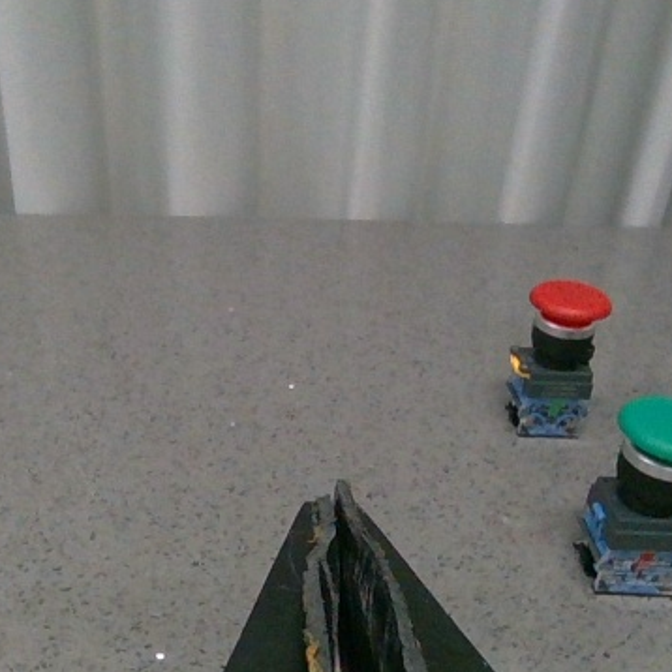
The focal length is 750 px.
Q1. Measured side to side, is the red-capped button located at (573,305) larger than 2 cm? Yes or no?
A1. yes

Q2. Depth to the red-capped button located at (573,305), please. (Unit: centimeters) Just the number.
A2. 35.3

